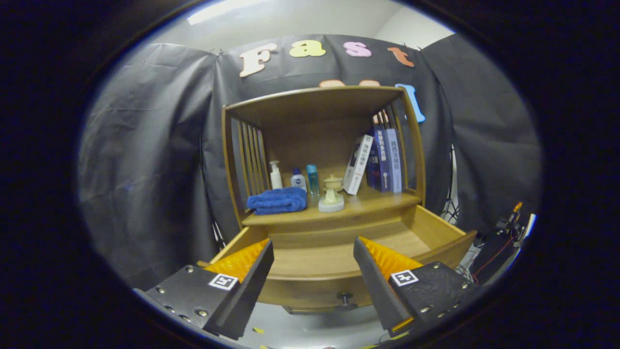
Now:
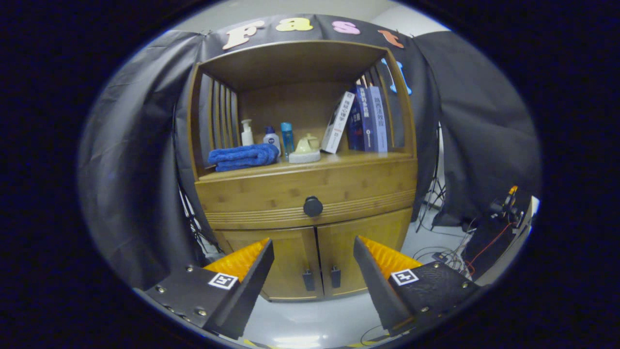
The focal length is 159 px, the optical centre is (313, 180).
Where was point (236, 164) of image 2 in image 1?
[273, 210]
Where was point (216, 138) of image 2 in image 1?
[250, 180]
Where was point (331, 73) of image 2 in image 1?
[349, 112]
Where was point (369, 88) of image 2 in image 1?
[386, 132]
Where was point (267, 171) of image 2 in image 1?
[301, 219]
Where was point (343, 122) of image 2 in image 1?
[363, 167]
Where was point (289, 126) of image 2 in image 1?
[314, 168]
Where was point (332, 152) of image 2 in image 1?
[353, 194]
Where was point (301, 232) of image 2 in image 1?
hidden
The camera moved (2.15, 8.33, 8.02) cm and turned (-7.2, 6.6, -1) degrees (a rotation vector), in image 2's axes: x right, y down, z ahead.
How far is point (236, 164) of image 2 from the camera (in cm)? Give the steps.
In image 1: (273, 210)
Lens distortion: too large to triangulate
Depth ≈ 35.6 cm
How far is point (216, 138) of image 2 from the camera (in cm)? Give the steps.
In image 1: (250, 180)
Lens distortion: too large to triangulate
Depth ≈ 40.8 cm
